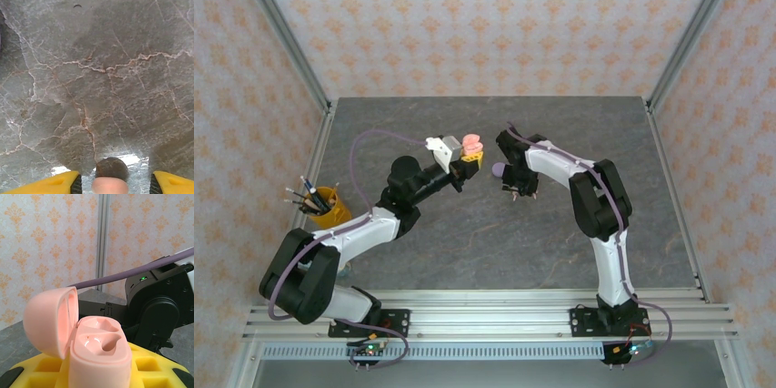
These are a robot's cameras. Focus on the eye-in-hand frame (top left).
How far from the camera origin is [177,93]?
0.264 ft

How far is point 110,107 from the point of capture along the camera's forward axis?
87 millimetres

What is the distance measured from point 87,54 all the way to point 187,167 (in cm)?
6.6

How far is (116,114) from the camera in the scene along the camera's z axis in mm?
87

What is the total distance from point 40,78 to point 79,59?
0.061 ft

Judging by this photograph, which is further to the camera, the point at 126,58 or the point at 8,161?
the point at 8,161

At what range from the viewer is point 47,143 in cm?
9.7

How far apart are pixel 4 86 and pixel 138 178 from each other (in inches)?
2.84

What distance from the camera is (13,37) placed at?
0.085 meters

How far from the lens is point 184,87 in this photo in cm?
7.9

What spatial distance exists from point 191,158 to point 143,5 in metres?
0.066

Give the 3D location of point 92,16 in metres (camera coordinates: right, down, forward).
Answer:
(-0.002, -0.029, 0.077)

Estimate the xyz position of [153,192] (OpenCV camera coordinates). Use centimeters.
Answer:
(2.4, 4.0, 8.5)

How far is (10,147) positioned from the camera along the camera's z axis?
3.98 inches

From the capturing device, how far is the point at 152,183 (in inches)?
3.39

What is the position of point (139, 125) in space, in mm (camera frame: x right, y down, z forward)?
(18, 12, 87)

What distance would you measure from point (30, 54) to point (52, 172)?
2.20 inches

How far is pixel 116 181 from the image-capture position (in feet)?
0.291

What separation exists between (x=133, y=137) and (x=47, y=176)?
1.87 inches

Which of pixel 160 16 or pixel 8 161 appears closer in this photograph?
pixel 160 16
